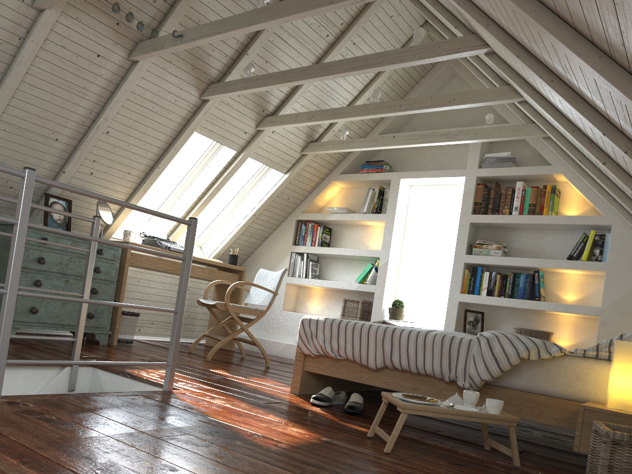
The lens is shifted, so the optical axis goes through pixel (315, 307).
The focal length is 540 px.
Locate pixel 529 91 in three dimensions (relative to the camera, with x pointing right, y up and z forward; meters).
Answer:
(1.01, 1.03, 2.58)

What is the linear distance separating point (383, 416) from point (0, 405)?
5.48ft

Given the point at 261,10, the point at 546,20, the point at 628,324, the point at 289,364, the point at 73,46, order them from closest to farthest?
the point at 546,20, the point at 261,10, the point at 73,46, the point at 628,324, the point at 289,364

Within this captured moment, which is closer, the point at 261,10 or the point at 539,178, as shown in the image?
the point at 261,10

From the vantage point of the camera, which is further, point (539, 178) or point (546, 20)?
point (539, 178)

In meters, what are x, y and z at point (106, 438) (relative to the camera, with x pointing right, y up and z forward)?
(-0.62, -0.39, 1.61)

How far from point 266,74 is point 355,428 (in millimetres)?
2405

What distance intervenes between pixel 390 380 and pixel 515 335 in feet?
2.09

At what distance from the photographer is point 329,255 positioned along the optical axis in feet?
17.4

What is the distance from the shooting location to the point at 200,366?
12.0 ft

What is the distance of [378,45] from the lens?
14.1ft

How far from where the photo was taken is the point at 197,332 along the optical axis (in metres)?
5.53

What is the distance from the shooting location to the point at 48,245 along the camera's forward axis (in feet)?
11.9

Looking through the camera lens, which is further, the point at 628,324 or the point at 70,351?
the point at 628,324

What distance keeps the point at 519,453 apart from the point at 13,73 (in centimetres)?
336

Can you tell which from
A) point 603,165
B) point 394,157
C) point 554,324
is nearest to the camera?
point 603,165

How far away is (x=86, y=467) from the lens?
133 centimetres

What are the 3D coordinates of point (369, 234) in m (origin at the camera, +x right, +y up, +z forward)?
(0.51, 0.70, 5.23)

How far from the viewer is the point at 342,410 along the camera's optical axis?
2.72m

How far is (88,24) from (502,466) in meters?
3.20

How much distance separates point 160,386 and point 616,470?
202 cm

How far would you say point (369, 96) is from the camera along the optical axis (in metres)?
4.70

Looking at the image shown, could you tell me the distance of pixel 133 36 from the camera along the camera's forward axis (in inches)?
130
